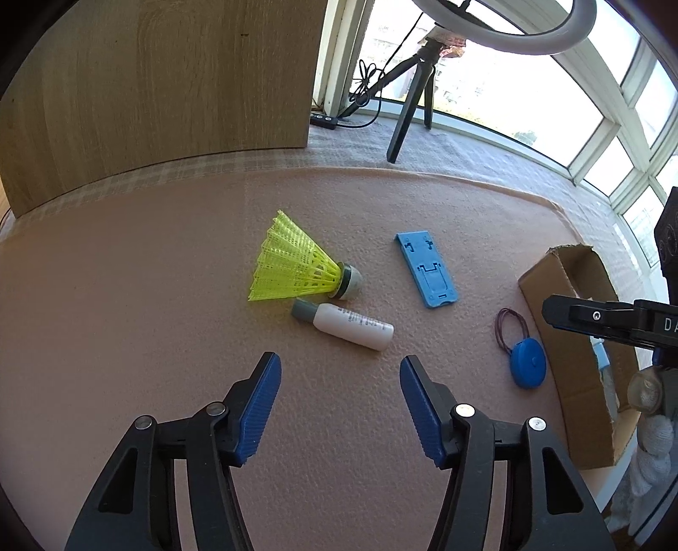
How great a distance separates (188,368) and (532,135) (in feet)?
2.889

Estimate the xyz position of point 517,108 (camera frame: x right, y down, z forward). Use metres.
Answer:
(0.439, -0.450, 0.417)

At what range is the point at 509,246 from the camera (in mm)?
283

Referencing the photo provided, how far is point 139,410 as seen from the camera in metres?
0.129

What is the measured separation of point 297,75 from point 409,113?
0.154 meters

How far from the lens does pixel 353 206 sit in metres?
0.255

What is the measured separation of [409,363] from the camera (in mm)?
105

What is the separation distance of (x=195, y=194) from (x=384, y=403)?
0.854 ft

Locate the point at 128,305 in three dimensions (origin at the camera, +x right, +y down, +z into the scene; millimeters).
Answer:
(-174, 13, 162)

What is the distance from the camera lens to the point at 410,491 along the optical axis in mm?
139

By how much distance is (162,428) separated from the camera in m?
0.064

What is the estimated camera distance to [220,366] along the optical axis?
6.29 inches

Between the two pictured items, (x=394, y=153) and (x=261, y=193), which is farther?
(x=394, y=153)

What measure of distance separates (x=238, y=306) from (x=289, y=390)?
71 millimetres

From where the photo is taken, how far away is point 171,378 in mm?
147

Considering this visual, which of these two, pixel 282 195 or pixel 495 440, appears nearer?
pixel 495 440

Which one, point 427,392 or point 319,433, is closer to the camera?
point 427,392

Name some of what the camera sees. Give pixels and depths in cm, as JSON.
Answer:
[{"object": "blue disc", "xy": [528, 368], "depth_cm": 18.7}, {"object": "pink counter", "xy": [127, 317], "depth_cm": 15.7}, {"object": "blue phone stand", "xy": [425, 268], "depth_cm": 22.6}, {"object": "small white bottle", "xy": [351, 328], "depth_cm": 17.4}, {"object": "yellow shuttlecock", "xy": [296, 271], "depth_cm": 16.0}]
